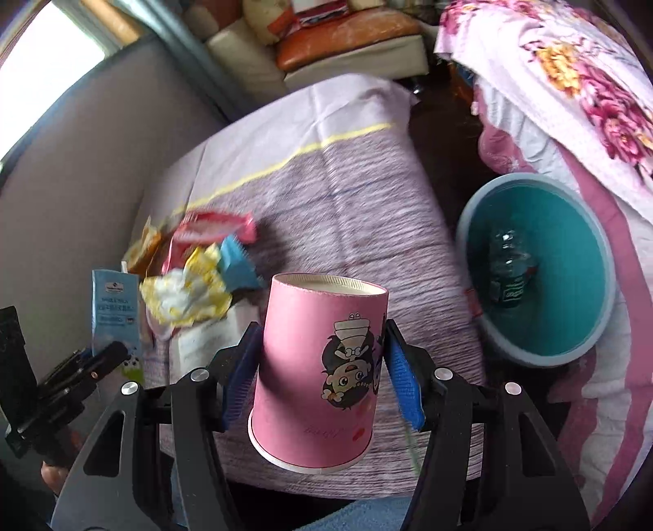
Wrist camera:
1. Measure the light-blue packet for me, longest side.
Roughly 53 millimetres.
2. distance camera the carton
Roughly 154 millimetres.
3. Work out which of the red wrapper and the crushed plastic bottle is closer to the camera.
The red wrapper.
